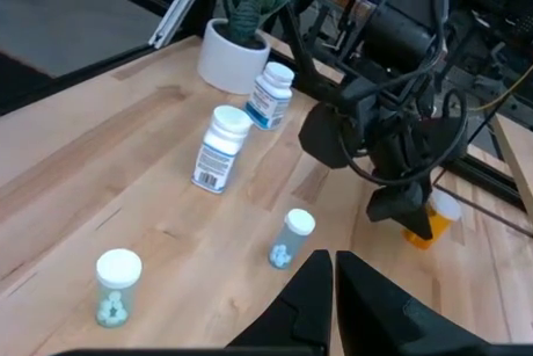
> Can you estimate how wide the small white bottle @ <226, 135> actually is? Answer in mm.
34 millimeters.
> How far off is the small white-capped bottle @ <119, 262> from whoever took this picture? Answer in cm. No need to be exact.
24 centimeters.
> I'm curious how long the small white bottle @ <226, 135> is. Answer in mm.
92 millimeters.
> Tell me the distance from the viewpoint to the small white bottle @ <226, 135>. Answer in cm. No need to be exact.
37 centimeters.
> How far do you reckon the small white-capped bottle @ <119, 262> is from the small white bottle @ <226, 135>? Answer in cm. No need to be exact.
17 centimeters.
